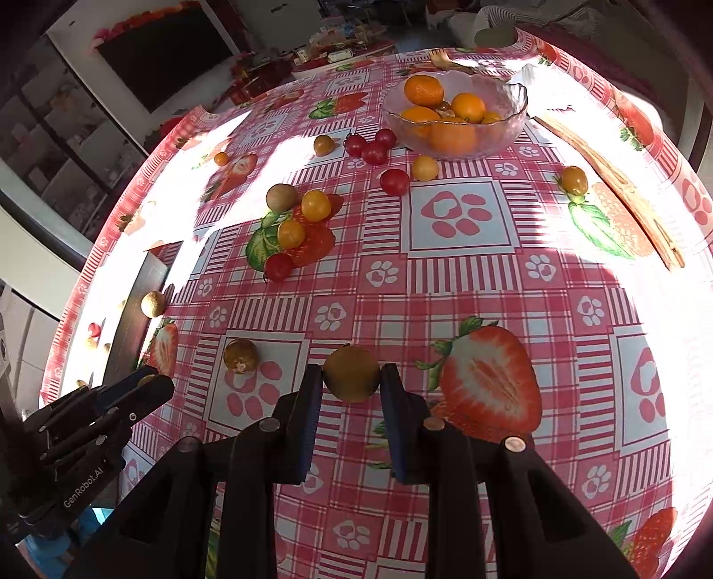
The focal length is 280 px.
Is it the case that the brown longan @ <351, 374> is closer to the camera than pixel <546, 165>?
Yes.
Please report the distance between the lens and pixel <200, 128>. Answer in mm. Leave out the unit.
496
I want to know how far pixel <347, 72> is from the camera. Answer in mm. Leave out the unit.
386
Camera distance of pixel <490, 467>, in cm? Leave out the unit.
5.9
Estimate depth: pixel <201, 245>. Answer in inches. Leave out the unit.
9.9
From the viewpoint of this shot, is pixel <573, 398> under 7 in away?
Yes.
